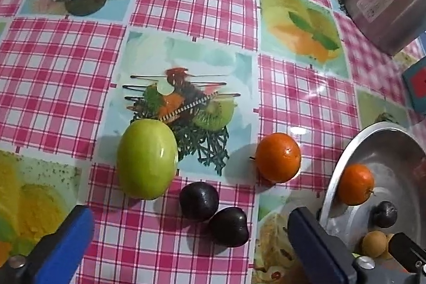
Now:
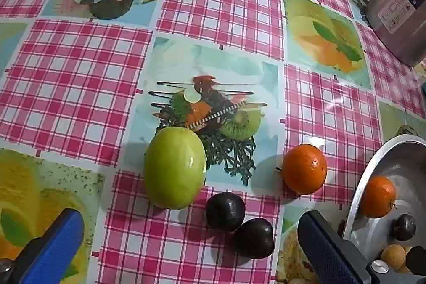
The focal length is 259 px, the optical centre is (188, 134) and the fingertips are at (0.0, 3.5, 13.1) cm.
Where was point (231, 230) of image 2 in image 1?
[205, 219]
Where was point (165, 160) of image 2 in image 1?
[137, 152]
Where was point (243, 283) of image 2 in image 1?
[221, 271]
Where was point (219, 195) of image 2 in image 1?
[192, 185]
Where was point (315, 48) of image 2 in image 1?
[290, 38]
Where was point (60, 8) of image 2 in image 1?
[37, 6]
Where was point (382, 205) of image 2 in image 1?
[360, 192]
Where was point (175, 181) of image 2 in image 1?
[147, 171]
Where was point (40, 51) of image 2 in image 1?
[18, 50]
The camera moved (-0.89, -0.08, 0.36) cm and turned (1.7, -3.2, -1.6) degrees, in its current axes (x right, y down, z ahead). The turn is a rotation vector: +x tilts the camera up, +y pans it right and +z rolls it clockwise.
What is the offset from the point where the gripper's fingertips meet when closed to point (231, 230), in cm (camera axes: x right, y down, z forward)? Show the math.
Match in image 1: (205, 219)
Lens distortion: too large to triangulate
Estimated depth ≈ 15.7 cm
Right of the camera ≈ 2.7 cm
Down from the camera ≈ 6.2 cm
Offset = (right, down, depth) − fingertips = (2.7, 6.2, 15.7) − (0.0, 3.5, 13.1) = (2.7, 2.7, 2.6) cm
Between the fingers? no
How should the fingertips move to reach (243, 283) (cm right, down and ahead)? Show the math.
Match in image 1: (221, 271)
Lens distortion: too large to triangulate
Estimated depth ≈ 15.8 cm
Right of the camera ≈ 3.8 cm
Down from the camera ≈ 10.5 cm
Offset = (right, down, depth) − fingertips = (3.8, 10.5, 15.8) − (0.0, 3.5, 13.1) = (3.8, 7.0, 2.7) cm
Between the fingers? no
